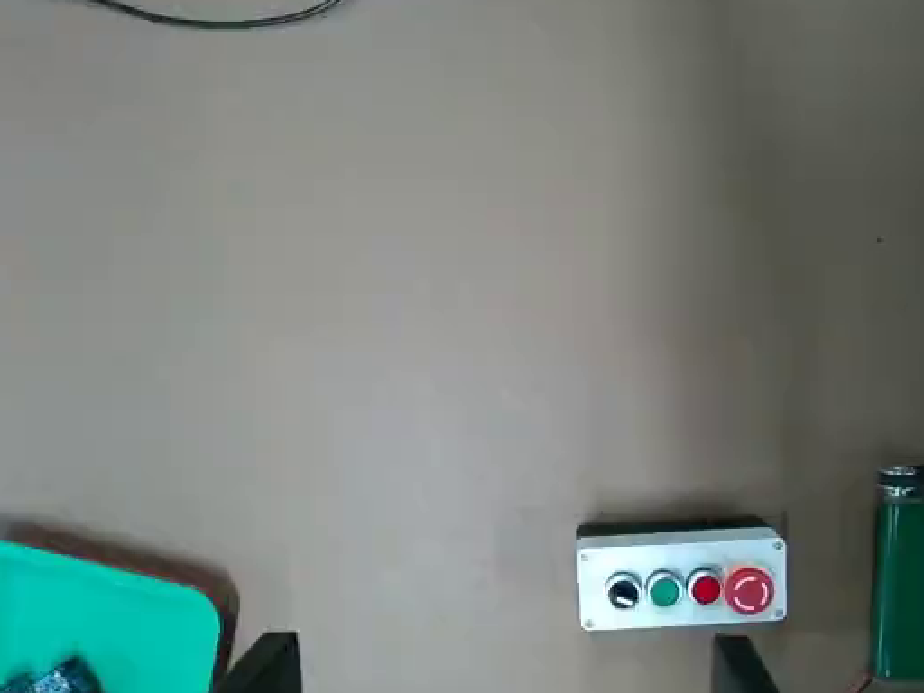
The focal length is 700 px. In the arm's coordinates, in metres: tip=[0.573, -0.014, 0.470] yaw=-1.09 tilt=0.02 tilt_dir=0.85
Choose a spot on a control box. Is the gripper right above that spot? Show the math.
Control box: pixel (715, 576)
Where the gripper would land: (551, 418)
Gap right in the image ≈ 0.132 m
Gap up in the image ≈ -0.121 m
Image right, in the arm's axes = (cos(yaw), sin(yaw)) = (cos(-1.09), sin(-1.09)) = (0.462, -0.887)
Image up, in the arm's axes = (-sin(yaw), cos(yaw)) = (0.887, 0.462)
Move = gap right × image right + gap up × image up = 0.132 × (0.462, -0.887) + (-0.121) × (0.887, 0.462) = (-0.046, -0.173) m
Goal = tip + move = (0.573, -0.014) + (-0.046, -0.173) = (0.527, -0.187) m
Length of the move = √((-0.046)² + (-0.173)²) = 0.179 m
Lined up (within 0.02 m)? 0.179 ≥ 0.02, so no
